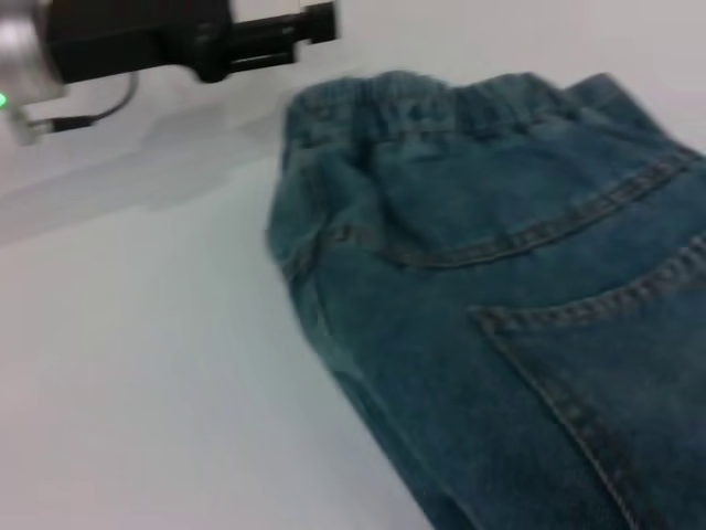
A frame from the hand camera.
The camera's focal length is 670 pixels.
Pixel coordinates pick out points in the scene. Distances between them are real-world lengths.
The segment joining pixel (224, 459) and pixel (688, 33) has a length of 0.349 metres.
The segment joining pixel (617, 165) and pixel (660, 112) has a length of 0.046 metres.
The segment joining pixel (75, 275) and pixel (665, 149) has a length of 0.318 metres.
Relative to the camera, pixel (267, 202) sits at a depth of 0.377 metres.
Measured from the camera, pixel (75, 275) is 0.372 metres away.
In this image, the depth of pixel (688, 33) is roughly 0.394 metres.
